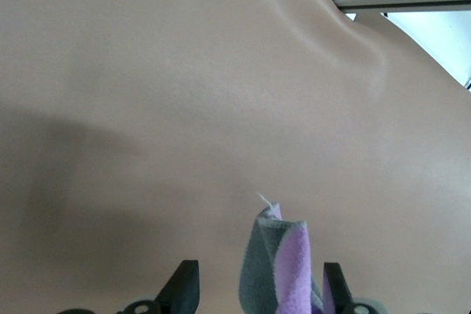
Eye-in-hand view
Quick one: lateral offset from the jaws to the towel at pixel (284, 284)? right: 1.2 centimeters
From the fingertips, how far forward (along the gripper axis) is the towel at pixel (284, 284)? 1.2 centimeters
